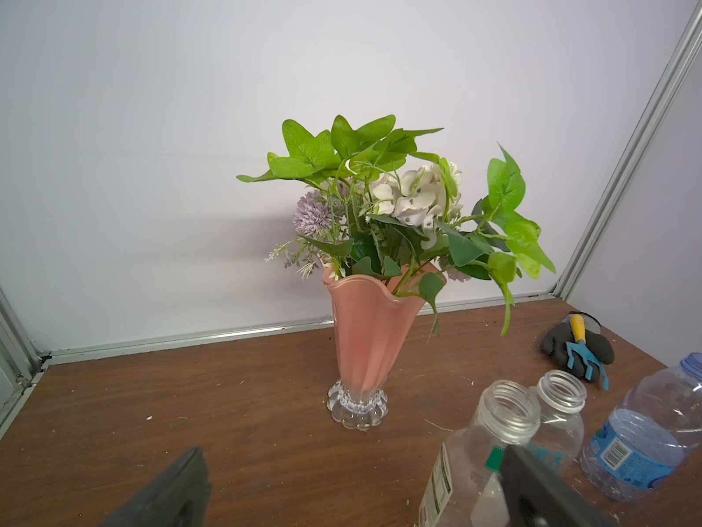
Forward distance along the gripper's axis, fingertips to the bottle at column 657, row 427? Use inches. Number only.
6.1
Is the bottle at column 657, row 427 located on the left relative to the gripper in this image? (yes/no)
no
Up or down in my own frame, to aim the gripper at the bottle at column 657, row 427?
down
